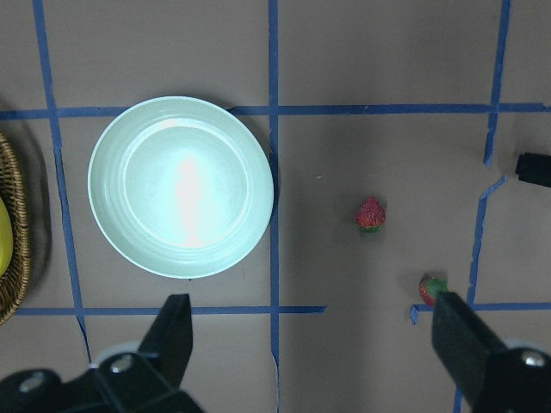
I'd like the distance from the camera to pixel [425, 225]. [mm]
467
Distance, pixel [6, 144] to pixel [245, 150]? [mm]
244
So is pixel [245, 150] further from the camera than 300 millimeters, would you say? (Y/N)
Y
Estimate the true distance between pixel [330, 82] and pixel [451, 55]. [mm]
130
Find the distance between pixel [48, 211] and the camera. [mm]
458
